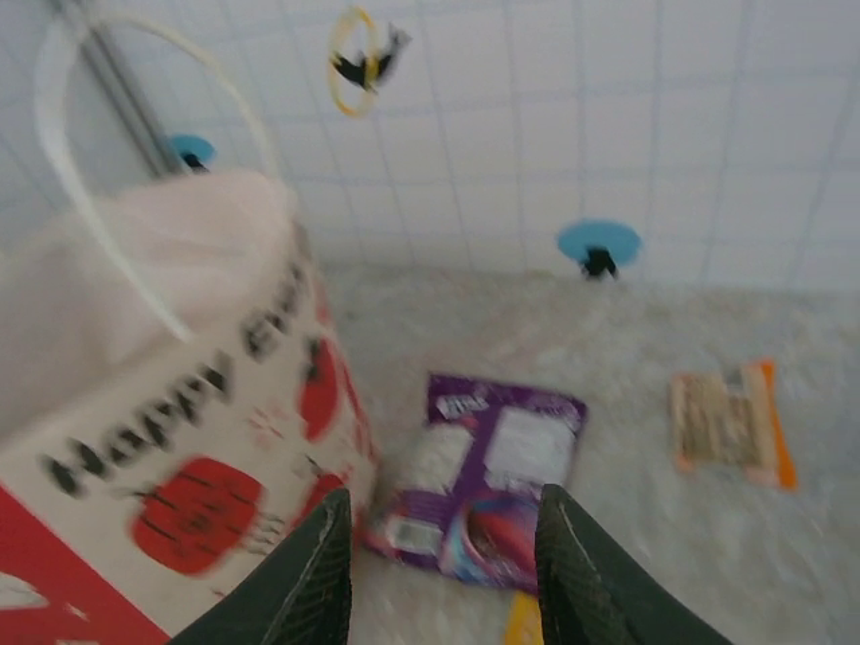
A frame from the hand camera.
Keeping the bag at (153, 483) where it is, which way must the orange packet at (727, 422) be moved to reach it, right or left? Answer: left
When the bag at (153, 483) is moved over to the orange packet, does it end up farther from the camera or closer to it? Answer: farther
